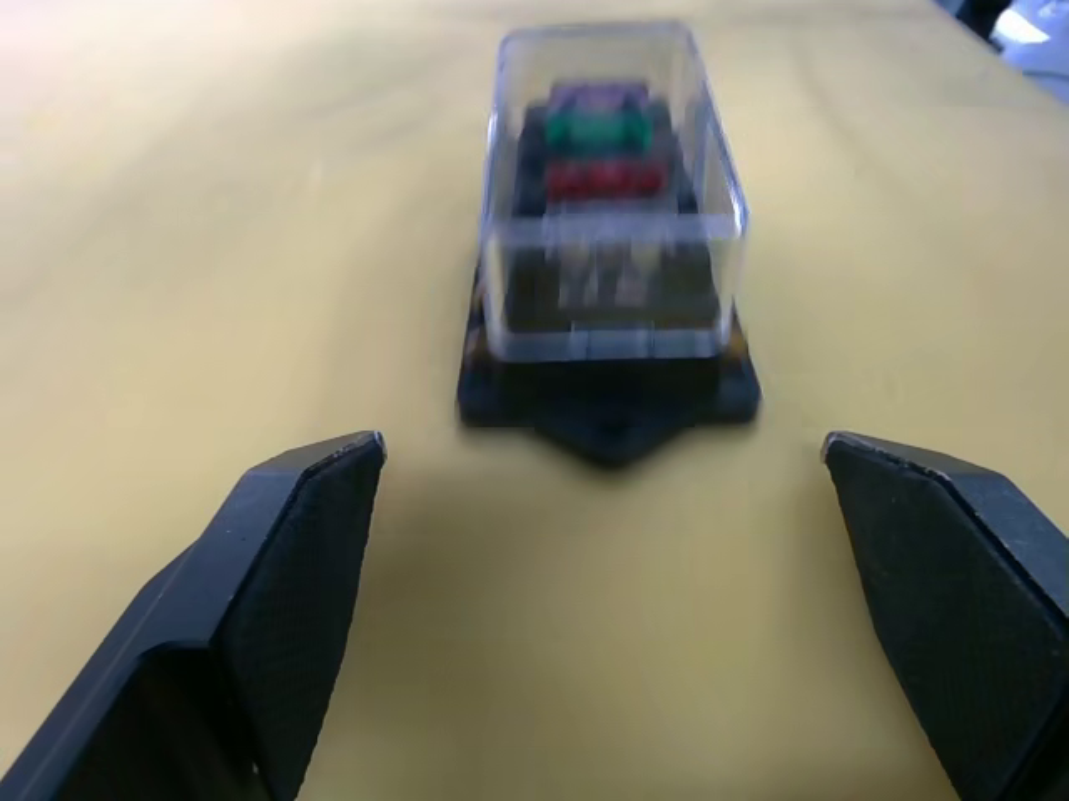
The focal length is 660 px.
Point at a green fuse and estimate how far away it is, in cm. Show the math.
Location: (570, 132)
Edge pixels: (547, 131), (650, 131)
Apparent size = 650 - 547 = 103 px
Real size ≈ 2.0 cm
Depth = focal length · real size / apparent size = 660 · 2.0 / 103 = 12.8 cm
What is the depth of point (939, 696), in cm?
7.3
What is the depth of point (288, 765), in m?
0.067
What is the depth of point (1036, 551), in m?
0.063
